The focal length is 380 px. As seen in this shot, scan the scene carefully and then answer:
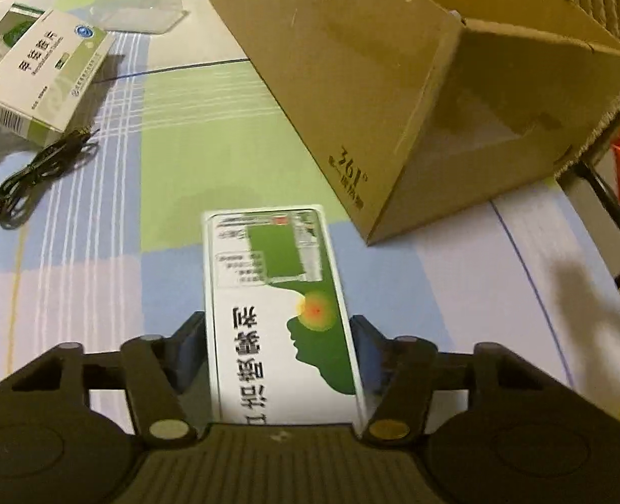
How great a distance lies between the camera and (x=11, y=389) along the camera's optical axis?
0.194ft

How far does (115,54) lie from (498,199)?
33.2 centimetres

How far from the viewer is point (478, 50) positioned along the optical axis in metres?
0.10

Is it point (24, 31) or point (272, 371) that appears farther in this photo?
point (24, 31)

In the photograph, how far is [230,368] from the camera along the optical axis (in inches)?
4.75

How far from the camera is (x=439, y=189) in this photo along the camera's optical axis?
0.588ft

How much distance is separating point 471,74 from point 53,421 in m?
0.15

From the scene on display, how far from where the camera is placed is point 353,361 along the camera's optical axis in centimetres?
12.7

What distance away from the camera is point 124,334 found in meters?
0.16

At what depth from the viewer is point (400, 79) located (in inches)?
5.01

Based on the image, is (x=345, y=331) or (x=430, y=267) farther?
(x=430, y=267)

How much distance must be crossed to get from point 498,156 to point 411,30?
0.10 meters

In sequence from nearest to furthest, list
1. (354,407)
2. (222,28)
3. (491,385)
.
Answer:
(491,385) < (354,407) < (222,28)

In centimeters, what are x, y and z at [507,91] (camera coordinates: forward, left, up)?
(12.9, -8.2, 6.4)

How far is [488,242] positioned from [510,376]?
15.2 centimetres

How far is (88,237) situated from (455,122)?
7.38 inches

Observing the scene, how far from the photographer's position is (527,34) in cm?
10.4

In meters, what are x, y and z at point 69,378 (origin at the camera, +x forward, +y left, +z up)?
(0.070, 0.055, -0.030)

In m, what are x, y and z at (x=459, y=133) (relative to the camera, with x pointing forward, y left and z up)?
(0.142, -0.063, 0.048)

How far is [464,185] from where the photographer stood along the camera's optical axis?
18.9 centimetres

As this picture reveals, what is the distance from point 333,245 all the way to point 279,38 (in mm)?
133

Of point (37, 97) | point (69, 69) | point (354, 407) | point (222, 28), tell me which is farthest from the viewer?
point (222, 28)
